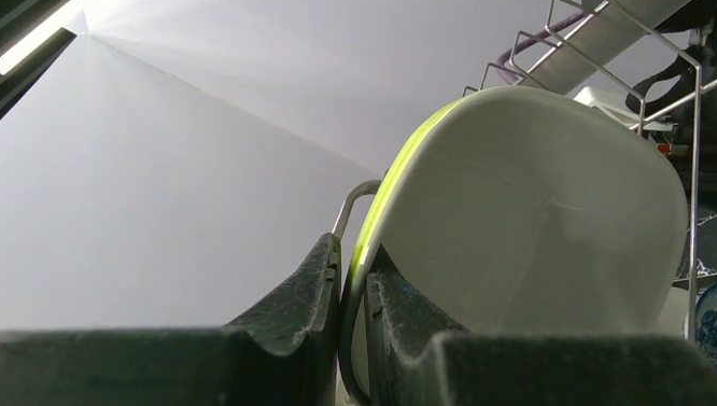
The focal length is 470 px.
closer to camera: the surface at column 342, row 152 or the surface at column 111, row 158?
The surface at column 111, row 158
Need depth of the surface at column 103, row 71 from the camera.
89.3 cm
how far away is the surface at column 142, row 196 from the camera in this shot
82.4 cm
